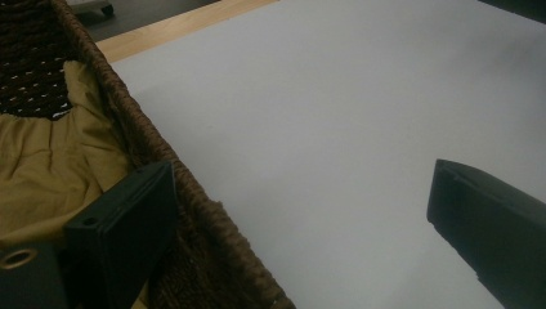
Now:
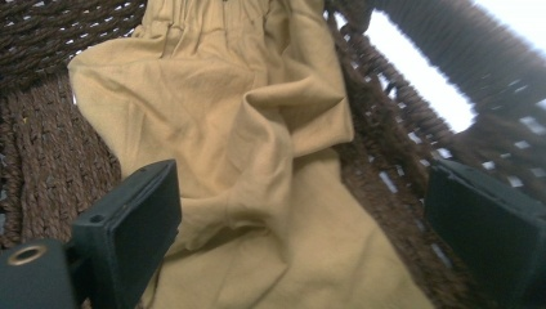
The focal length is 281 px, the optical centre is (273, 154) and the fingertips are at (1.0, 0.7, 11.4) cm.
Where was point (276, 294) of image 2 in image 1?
out of view
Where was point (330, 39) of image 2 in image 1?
[120, 162]
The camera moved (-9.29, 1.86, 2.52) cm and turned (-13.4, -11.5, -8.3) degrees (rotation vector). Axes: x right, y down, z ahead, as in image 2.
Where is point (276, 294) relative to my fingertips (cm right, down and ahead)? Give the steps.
Match in image 1: out of view, so can't triangulate
Depth by eye ≈ 14.5 cm
Right of the camera = (x − centre x) × depth / focal length = (276 − 273) × 14.5 / 281 = 0.2 cm
Down from the camera = (y − centre y) × depth / focal length = (294 − 154) × 14.5 / 281 = 7.2 cm
From the fingertips = (right, down, depth) − fingertips = (0.2, 7.2, 14.5) − (1.0, 0.7, 11.4) = (-0.8, 6.5, 3.1) cm
Between the fingers? no
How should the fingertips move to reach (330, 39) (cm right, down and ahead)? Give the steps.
Match in image 1: (120, 162)
Lens distortion: small
Corrected for the turn = (120, 162) rotated by (13.4, 11.5, 8.3) degrees = (189, 80)
Shift in x = 189 − 330 = -141 px
Pixels from centre = 189 − 273 = -84 px
Depth = (focal length × move right − pixels from centre × move ahead) / shift = (281 × (-9.29) − (-84) × 2.52) / (-141) = (-2610.49 − (-211.68)) / (-141) = -2398.81 / (-141) = 17.0 cm
Right of the camera = (x − centre x) × depth / focal length = (330 − 273) × 17.0 / 281 = 3.4 cm
Down from the camera = (y − centre y) × depth / focal length = (39 − 154) × 17.0 / 281 = -7.0 cm
From the fingertips = (right, down, depth) − fingertips = (3.4, -7.0, 17.0) − (1.0, 0.7, 11.4) = (2.4, -7.7, 5.6) cm
Between the fingers? no
